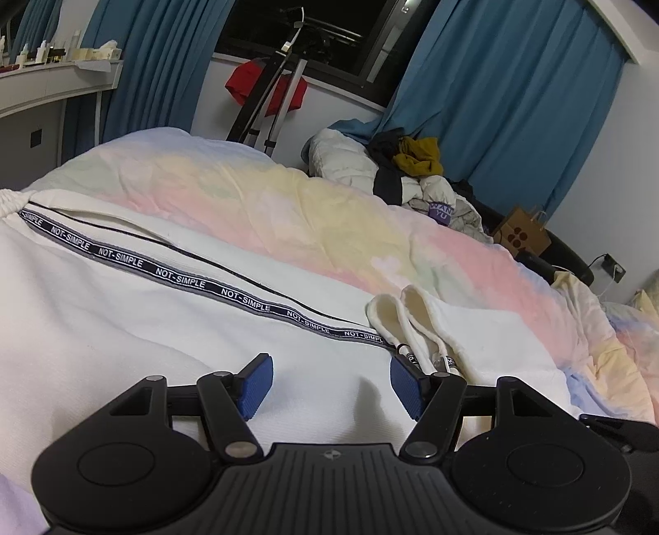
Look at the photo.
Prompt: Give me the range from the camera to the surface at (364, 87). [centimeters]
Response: roughly 154.3 centimeters

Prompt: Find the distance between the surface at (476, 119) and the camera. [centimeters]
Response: roughly 147.4 centimeters

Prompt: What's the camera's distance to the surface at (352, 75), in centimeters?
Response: roughly 154.4 centimeters

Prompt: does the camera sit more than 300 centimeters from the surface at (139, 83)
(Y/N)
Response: N

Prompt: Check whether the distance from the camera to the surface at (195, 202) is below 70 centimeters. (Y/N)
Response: Y

